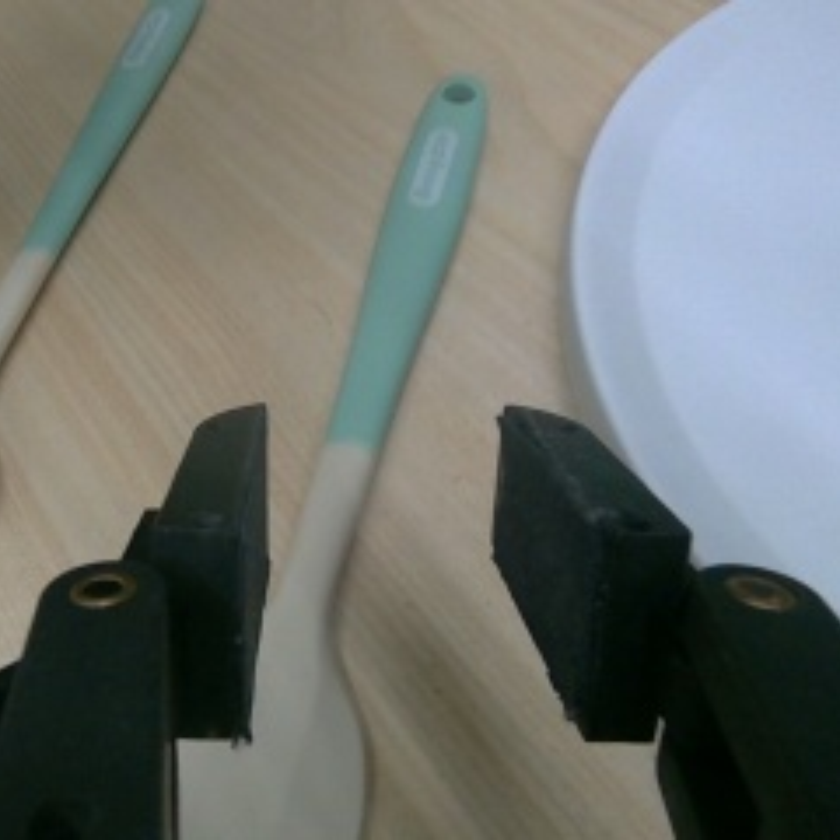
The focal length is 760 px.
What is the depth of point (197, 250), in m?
0.181
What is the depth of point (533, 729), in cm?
12.8
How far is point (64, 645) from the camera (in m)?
0.063
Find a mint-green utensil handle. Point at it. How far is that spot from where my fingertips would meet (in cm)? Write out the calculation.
Where the fingertips would meet: pixel (377, 463), depth ≈ 11.2 cm
Mint-green utensil handle: pixel (428, 190), depth ≈ 17.0 cm
Forward = object depth − fingertip depth = 17.0 − 11.2 = 5.8 cm
Right of the fingertips ≈ 1.6 cm
Down from the fingertips ≈ -5.8 cm
Straight-line distance = √(forward² + right² + down²) = √(5.8² + 1.6² + (-5.8)²) = 8.4 cm
